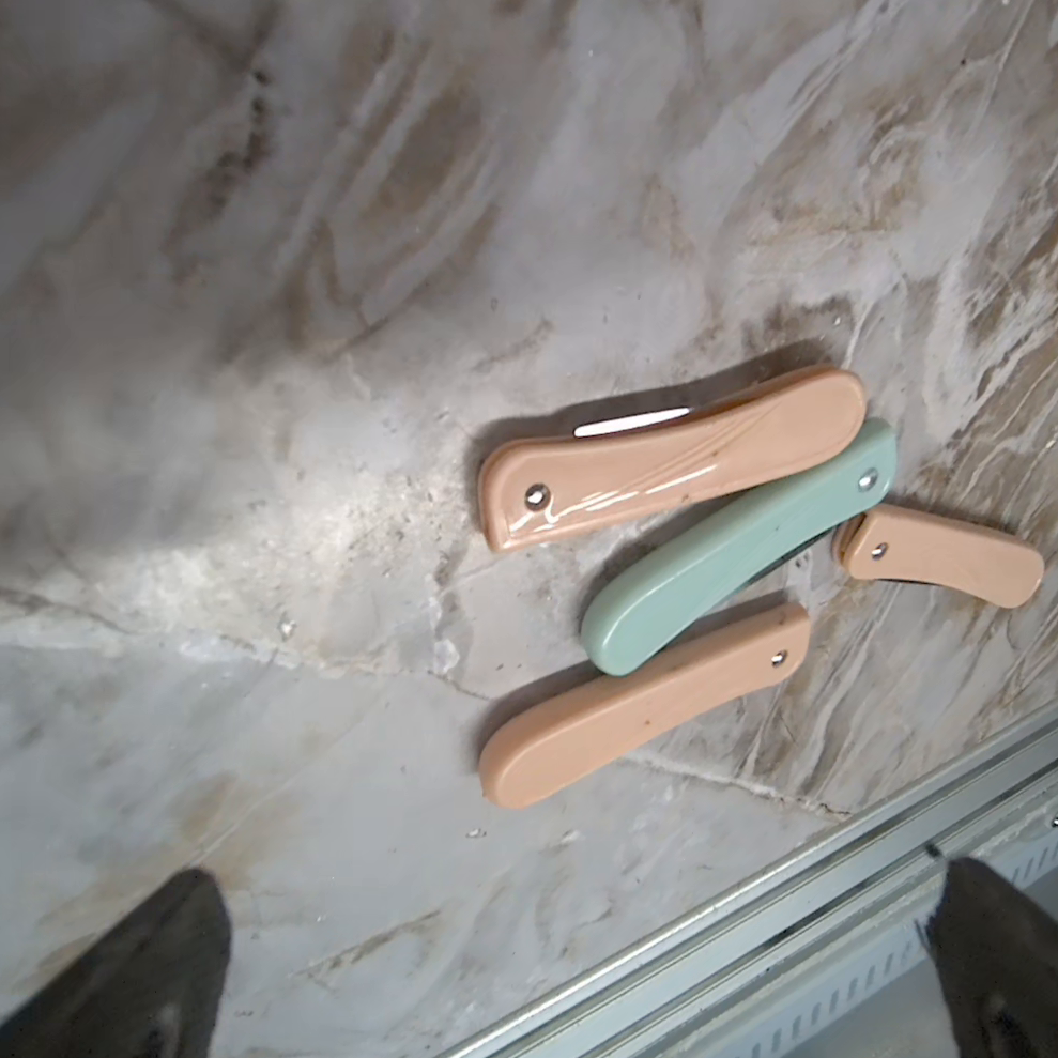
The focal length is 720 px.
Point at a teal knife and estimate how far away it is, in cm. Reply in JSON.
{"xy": [703, 566], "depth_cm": 17.7}
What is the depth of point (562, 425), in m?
0.156
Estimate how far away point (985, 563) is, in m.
0.230
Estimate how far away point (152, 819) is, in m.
0.148
